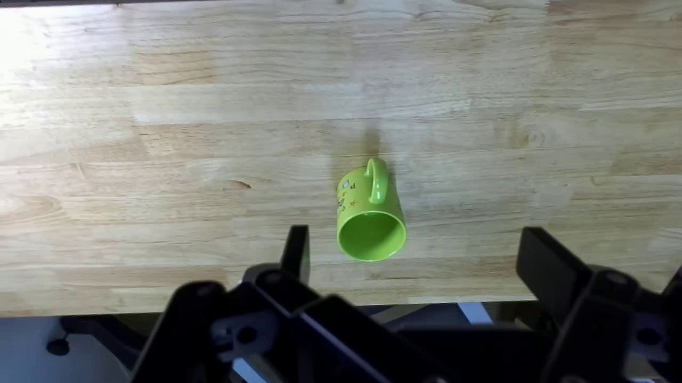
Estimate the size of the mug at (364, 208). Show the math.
True span: about 12.3 cm
Edge pixels: (354, 169), (378, 260)
Apparent span = sqrt((378 - 354)^2 + (260 - 169)^2) = 94 px
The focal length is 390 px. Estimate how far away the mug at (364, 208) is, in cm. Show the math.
Depth = focal length * true span / apparent span = 390 * 12.3 / 94 = 51.0 cm
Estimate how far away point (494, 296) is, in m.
0.700
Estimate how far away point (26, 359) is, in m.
1.522
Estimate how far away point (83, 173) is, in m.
0.531
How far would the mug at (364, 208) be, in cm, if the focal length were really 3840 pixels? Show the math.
Depth = focal length * true span / apparent span = 3840 * 12.3 / 94 = 502.5 cm
